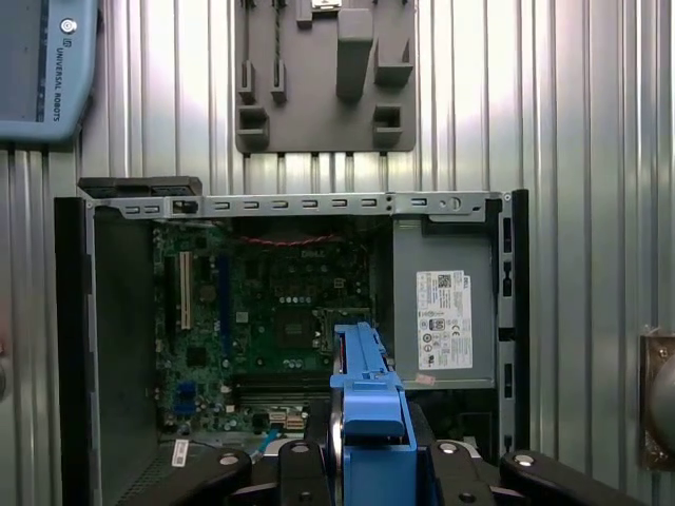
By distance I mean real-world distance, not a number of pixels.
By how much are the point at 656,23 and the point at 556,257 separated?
299mm

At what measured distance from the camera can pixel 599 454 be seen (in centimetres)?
49.1

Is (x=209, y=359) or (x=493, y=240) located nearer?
(x=493, y=240)

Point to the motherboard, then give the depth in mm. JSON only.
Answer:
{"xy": [274, 315], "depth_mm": 469}

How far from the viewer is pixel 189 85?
0.49 metres

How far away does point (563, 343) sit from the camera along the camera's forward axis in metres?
0.49

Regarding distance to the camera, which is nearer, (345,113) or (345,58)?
(345,58)

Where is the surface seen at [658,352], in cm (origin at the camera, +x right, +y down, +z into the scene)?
(37.6, 11.0, 48.2)

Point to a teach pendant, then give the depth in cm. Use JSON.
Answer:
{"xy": [42, 63], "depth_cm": 45.2}

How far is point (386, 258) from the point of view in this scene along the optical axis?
36.9 centimetres

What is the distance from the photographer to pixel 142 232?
444 millimetres

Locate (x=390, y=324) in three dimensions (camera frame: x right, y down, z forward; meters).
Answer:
(0.045, 0.055, 0.352)

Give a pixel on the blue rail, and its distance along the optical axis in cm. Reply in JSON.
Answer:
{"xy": [363, 407], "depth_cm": 12.2}

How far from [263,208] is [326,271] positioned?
6.63 inches

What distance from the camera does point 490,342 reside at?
328 millimetres

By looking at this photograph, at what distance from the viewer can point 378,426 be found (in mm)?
116

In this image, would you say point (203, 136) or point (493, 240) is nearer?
point (493, 240)

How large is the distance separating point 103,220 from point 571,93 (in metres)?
0.52

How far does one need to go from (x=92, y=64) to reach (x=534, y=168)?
0.52 metres

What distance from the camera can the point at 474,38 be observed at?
486mm
